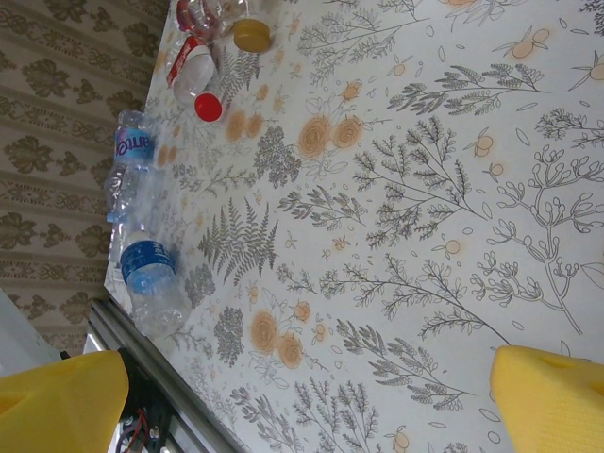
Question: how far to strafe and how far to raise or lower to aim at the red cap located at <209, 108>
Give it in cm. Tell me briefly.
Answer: 11.6 centimeters left and 1.2 centimeters up in the gripper's frame.

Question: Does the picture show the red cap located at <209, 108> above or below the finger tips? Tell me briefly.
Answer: In the picture, the red cap located at <209, 108> is above the finger tips.

